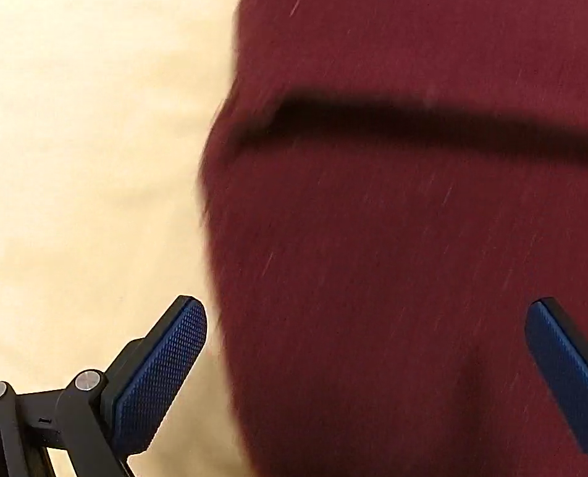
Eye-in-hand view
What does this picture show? A dark red piece of fabric with a fold across it lies on a pale yellow surface, with two gripper fingers at the lower edges of the view.
What is the distance between the camera and the dark red sweater at 483,174? Reply in plain English. The camera is 0.167 m from the dark red sweater at 483,174.
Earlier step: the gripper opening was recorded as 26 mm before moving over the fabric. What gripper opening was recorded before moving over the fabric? The recorded gripper opening was 26 mm.
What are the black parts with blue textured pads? They are the fingers of a gripper.
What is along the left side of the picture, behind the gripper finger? It is a pale yellow surface that looks like a cloth or sheet.
Tell me the distance from the viewpoint to the point at 236,194. Reply in plain English. Estimated at 0.172 m.
